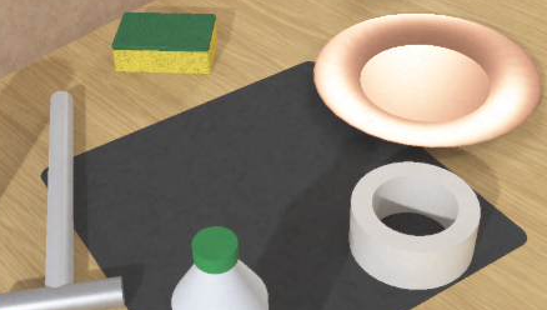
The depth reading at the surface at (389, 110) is 95 cm.
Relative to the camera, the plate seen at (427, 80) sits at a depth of 99 cm.
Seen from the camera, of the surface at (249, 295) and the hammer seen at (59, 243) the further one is the hammer seen at (59, 243).
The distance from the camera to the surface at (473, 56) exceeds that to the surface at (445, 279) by 25 cm.
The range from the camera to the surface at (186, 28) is 102 cm.
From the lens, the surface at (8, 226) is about 84 cm away.
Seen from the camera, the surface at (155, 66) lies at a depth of 101 cm.
